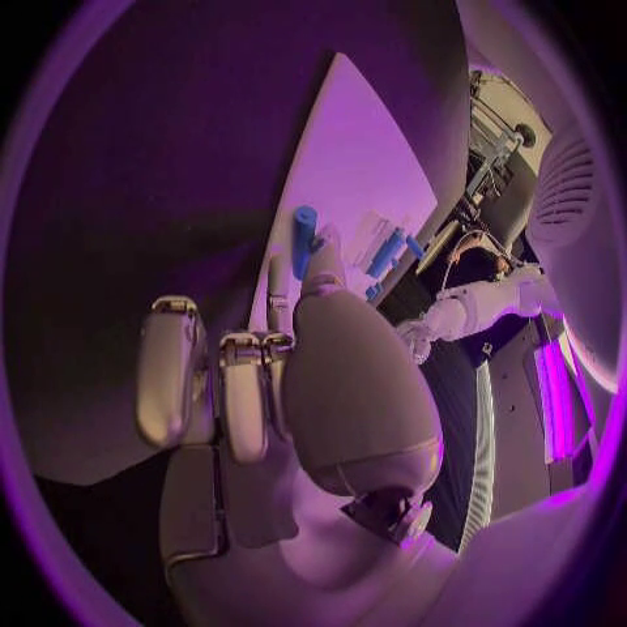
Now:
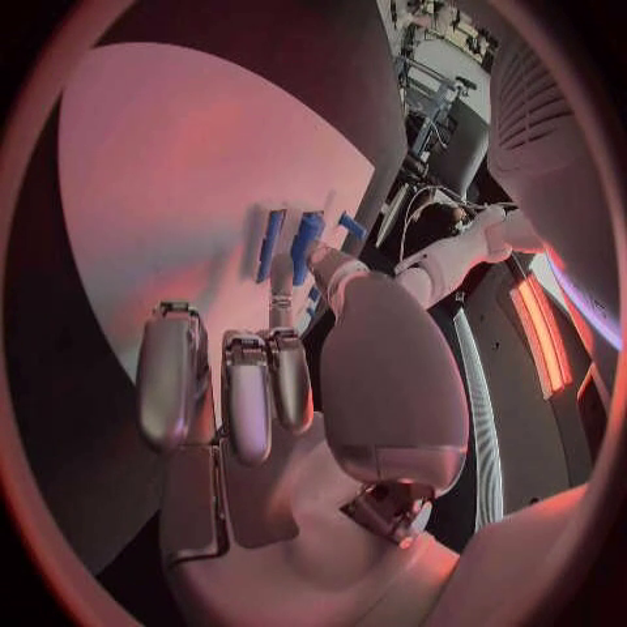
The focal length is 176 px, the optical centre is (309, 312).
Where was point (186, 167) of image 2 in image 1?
[357, 170]
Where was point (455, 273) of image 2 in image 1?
[487, 315]
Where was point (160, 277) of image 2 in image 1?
[315, 228]
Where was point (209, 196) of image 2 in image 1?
[358, 193]
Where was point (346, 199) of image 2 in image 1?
[414, 223]
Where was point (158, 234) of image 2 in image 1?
[329, 201]
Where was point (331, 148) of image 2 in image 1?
[418, 184]
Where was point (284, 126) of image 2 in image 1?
[402, 165]
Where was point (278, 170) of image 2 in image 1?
[390, 191]
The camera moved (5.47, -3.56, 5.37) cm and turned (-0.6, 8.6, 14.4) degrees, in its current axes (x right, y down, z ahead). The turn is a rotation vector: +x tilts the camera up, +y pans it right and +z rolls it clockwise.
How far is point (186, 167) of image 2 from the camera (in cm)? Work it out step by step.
Same point in image 1: (357, 170)
Lens distortion: too large to triangulate
Depth by eye ~ 6.0 cm
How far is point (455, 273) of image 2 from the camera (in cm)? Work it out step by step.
Same point in image 1: (487, 315)
Lens distortion: too large to triangulate
Depth by eye ~ 34.9 cm
